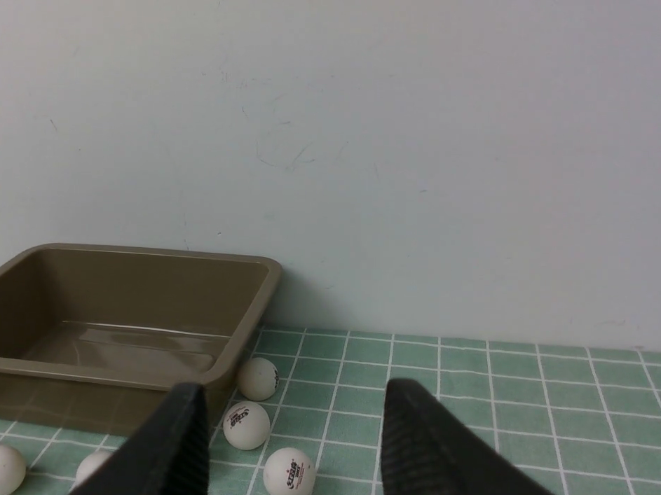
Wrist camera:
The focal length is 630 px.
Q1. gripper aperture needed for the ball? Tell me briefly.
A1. The ball is roughly 4.1 cm across.

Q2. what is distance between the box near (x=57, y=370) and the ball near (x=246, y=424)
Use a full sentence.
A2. distance from the box to the ball is roughly 16.3 cm

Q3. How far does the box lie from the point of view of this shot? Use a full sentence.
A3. From the viewpoint of this photo, the box is 52.6 cm away.

